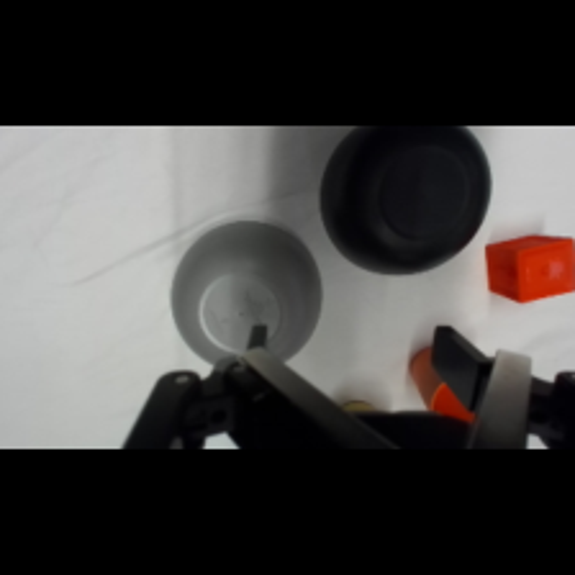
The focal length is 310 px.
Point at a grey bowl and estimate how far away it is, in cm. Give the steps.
Pixel: (240, 275)
Opposite edges: (173, 291), (322, 291)
Span in the image = 322 - 173 = 149 px
Physical span ~ 15.8 cm
Distance from the camera = focal length * physical span / span in the image = 310 * 15.8 / 149 = 32.9 cm
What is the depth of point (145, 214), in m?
0.348
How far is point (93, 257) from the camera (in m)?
0.357
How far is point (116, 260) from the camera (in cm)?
35.9
